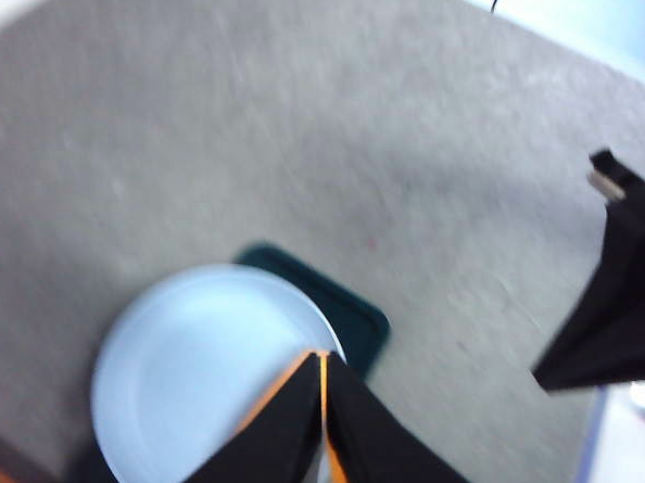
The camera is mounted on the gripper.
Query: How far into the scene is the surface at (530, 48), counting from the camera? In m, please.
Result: 0.734 meters
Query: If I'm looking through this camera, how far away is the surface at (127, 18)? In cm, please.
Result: 66.0 centimeters
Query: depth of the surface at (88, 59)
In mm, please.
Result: 615 millimeters
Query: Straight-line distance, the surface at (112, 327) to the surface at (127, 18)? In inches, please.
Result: 17.1 inches
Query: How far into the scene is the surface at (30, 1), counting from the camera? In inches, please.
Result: 25.8 inches
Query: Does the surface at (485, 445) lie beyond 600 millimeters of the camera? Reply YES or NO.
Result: NO
